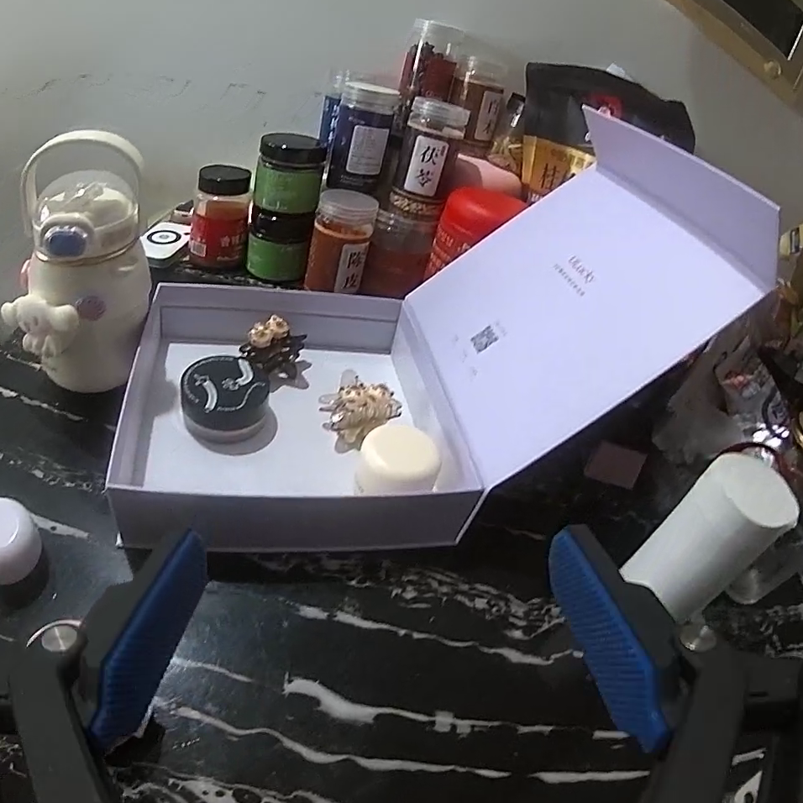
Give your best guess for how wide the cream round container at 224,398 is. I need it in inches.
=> approximately 2.5 in
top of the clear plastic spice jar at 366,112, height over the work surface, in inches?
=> approximately 8.9 in
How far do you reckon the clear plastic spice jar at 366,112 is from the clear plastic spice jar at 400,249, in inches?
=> approximately 5.8 in
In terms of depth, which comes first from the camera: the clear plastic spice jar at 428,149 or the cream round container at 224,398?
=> the cream round container
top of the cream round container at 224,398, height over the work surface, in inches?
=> approximately 1.4 in
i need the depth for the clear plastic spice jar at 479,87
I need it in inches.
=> approximately 19.6 in
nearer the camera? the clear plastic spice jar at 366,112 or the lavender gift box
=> the lavender gift box
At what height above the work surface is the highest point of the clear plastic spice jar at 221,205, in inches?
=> approximately 4.3 in
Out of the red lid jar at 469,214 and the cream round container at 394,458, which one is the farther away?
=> the red lid jar
